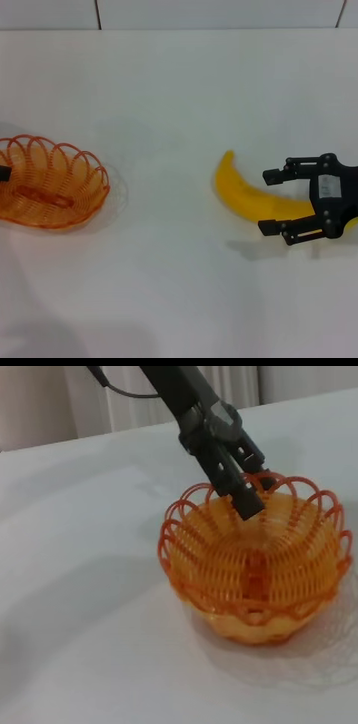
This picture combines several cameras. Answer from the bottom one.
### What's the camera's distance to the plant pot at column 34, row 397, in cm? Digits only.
186.3

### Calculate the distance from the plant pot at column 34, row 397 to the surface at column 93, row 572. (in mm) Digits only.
1464

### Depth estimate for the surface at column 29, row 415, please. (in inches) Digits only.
74.2

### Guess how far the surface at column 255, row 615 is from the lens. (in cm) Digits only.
38.1

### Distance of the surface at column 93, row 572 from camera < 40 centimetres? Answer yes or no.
No

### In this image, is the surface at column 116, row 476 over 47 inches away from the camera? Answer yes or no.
No

